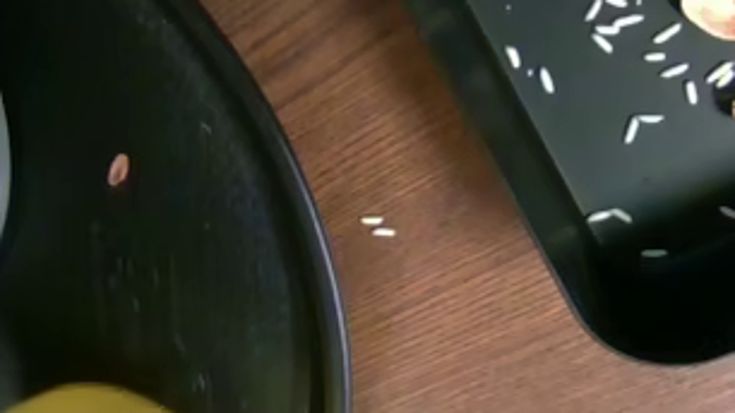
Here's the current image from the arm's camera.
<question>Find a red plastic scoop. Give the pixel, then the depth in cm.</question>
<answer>I can't tell, because I don't see any red plastic scoop.</answer>
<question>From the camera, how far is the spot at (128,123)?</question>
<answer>It's 24.0 cm away.</answer>
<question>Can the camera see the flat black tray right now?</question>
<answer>yes</answer>
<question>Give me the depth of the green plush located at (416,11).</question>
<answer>The camera can't see the green plush from here.</answer>
